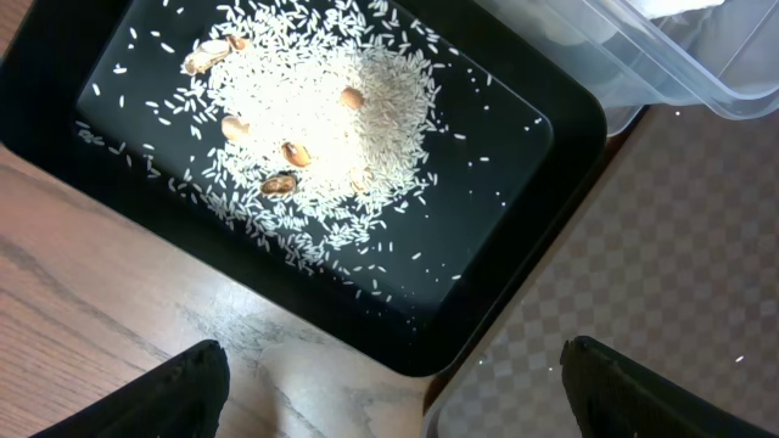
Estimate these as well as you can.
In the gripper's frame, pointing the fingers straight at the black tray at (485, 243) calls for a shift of 6.1 centimetres to the right and 5.5 centimetres down.
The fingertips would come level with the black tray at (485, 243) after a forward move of 15.3 centimetres.
